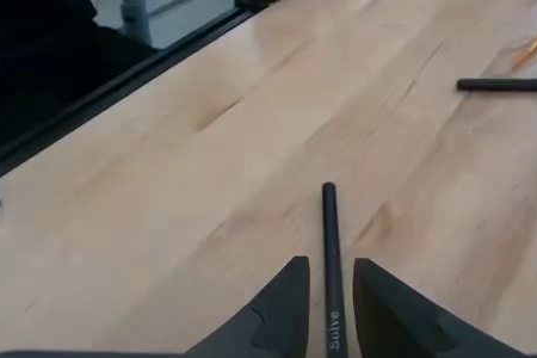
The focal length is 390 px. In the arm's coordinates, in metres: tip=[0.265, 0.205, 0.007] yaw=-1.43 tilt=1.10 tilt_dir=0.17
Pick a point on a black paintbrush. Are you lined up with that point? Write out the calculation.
Black paintbrush: pixel (329, 258)
Spot straight below the gripper: (335, 307)
Offset right in the image ≈ 0.000 m
Offset up in the image ≈ 0.018 m
Image right, in the arm's axes = (cos(yaw), sin(yaw)) = (cos(-1.43), sin(-1.43)) = (0.140, -0.990)
Image up, in the arm's axes = (-sin(yaw), cos(yaw)) = (0.990, 0.140)
Move = offset right × image right + offset up × image up = 0.000 × (0.140, -0.990) + 0.018 × (0.990, 0.140) = (0.018, 0.003) m
Goal = tip + move = (0.265, 0.205) + (0.018, 0.003) = (0.283, 0.208) m
Length of the move = √(0.018² + 0.003²) = 0.018 m
Lined up (within 0.02 m)? 0.018 < 0.02, so yes
